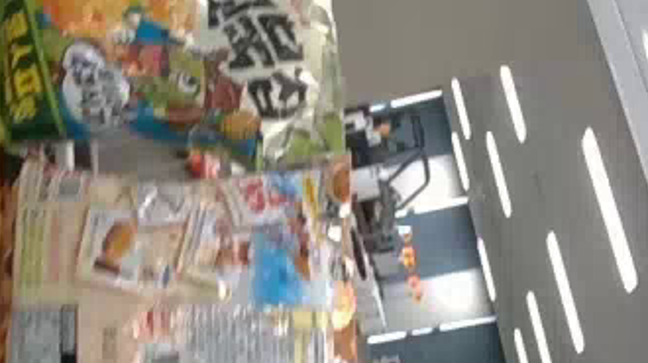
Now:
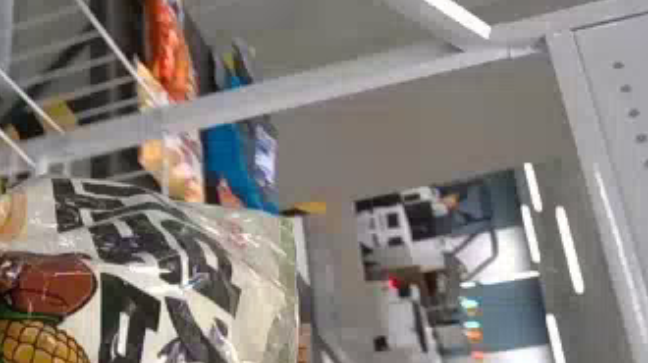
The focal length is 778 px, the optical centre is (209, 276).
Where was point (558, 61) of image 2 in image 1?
out of view
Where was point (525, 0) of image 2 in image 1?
out of view
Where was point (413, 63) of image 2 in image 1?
out of view
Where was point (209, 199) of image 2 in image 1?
hidden
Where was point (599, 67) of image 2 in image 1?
out of view
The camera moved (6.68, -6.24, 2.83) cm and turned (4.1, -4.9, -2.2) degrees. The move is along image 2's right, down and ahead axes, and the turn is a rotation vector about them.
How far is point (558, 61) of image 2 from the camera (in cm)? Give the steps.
In image 1: out of view, so can't triangulate
Estimated depth: about 43.9 cm
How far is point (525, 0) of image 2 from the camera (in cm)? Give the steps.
In image 1: out of view, so can't triangulate
Estimated depth: about 167.9 cm
